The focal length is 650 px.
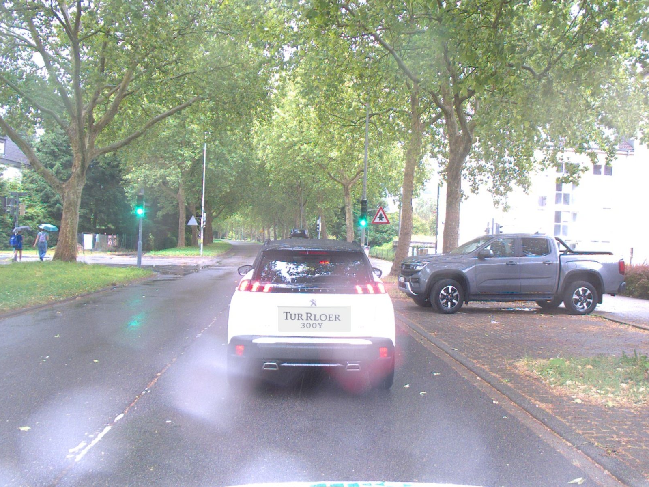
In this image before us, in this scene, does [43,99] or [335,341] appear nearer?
[335,341]

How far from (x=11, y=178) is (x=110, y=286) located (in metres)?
44.8

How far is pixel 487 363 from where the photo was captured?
28.1 feet

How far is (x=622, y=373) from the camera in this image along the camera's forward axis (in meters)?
7.33

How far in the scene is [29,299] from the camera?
1408cm

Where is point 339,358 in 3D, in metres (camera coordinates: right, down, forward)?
(0.14, 1.05, 6.27)

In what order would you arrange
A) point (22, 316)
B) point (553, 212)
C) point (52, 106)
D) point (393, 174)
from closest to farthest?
1. point (22, 316)
2. point (52, 106)
3. point (393, 174)
4. point (553, 212)

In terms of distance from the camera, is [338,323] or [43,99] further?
[43,99]

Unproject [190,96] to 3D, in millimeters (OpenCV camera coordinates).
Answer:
(-7178, -7464, 34968)

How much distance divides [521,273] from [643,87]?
4.79m

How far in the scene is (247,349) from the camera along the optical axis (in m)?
6.37

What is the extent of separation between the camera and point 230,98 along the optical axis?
29.4m

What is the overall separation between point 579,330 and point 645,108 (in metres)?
6.60

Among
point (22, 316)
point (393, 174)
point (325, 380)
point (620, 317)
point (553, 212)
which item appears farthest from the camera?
point (553, 212)

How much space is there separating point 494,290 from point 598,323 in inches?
94.1

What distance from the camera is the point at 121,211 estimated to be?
227ft

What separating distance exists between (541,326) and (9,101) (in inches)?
1141

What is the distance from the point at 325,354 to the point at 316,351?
0.10m

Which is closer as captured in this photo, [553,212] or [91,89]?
[91,89]

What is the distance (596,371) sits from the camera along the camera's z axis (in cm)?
749

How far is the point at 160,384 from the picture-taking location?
652cm

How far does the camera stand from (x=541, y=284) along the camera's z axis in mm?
15229

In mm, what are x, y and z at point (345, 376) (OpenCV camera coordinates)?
(200, 1226, 6340)
